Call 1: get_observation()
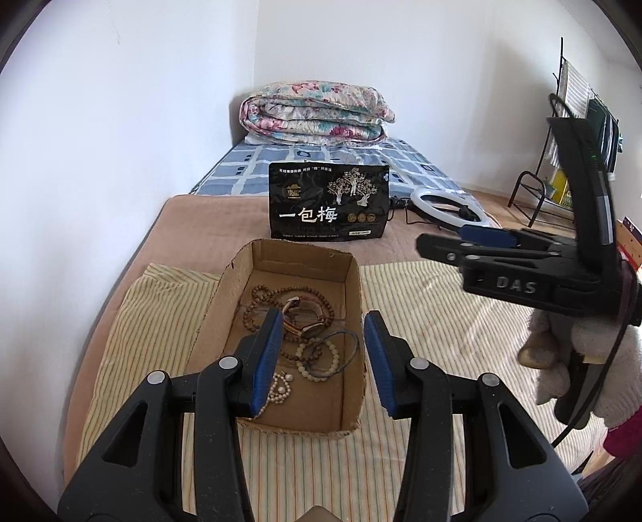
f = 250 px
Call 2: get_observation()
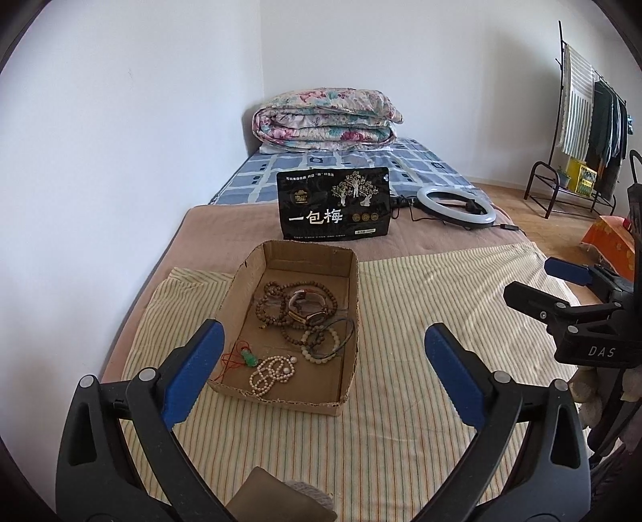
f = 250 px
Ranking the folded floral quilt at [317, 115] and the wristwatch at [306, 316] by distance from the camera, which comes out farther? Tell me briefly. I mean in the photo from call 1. The folded floral quilt is the more distant one.
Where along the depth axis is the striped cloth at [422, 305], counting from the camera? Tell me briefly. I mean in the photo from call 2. Close to 383 mm.
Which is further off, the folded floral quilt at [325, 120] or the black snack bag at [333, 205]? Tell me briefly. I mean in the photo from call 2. My answer is the folded floral quilt.
